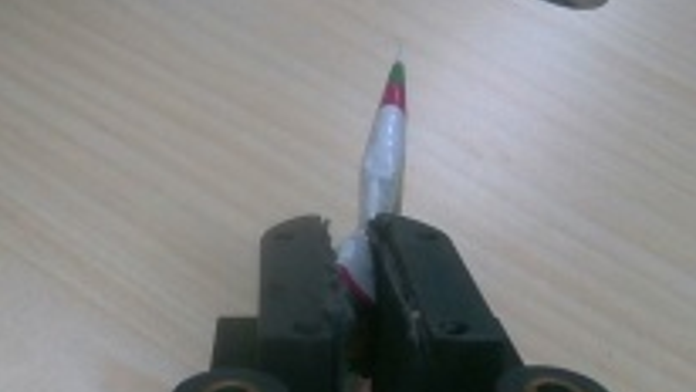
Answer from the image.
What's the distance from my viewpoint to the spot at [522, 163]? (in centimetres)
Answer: Roughly 23.5 cm from the viewpoint.
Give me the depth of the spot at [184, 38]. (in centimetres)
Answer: Approximately 23.4 cm.
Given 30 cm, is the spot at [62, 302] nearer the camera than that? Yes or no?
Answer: yes
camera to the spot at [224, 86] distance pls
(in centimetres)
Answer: Roughly 22.4 cm from the viewpoint.
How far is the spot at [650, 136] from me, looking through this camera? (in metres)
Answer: Somewhere near 0.262 m.
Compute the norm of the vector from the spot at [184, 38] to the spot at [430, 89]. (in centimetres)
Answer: Somewhere around 8.2 cm.
